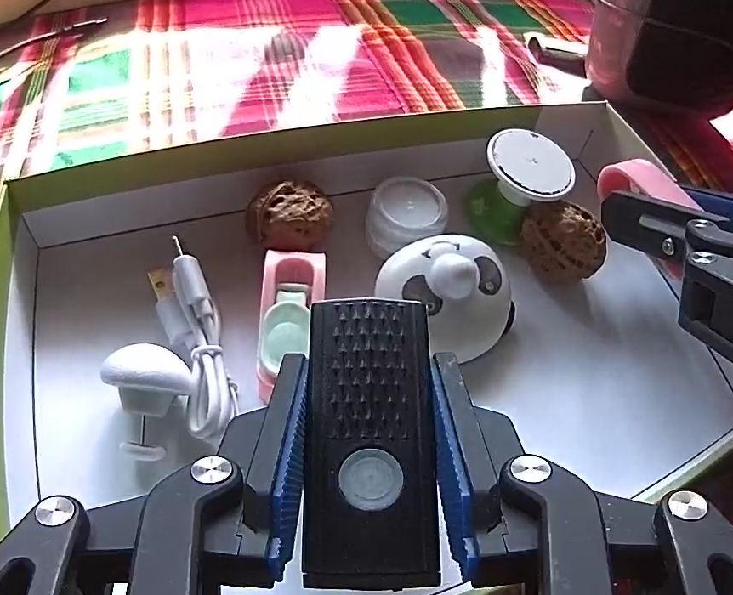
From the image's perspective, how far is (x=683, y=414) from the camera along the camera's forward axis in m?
0.160

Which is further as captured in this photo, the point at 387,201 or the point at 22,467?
the point at 387,201

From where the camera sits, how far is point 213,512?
0.248 ft

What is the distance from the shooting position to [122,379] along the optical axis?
122 millimetres

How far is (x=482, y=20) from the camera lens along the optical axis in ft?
0.997

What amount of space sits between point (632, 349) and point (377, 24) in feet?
0.753

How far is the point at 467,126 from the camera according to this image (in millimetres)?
186

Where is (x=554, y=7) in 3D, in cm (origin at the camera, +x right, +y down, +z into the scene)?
(14.7, -21.9, 33.9)

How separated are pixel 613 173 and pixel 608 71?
0.383 feet

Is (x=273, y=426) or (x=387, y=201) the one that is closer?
(x=273, y=426)

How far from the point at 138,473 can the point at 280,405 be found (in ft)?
0.202

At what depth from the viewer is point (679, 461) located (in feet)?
0.492

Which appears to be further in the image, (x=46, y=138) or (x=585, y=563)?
(x=46, y=138)

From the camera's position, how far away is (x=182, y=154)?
0.156 meters

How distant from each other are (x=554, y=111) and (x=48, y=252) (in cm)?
20.3

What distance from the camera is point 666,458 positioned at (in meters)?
0.151

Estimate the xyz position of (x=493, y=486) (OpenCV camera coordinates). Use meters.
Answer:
(0.020, 0.031, 0.080)

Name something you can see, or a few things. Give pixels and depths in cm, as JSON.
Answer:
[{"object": "panda fan", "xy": [446, 289], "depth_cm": 15.3}]
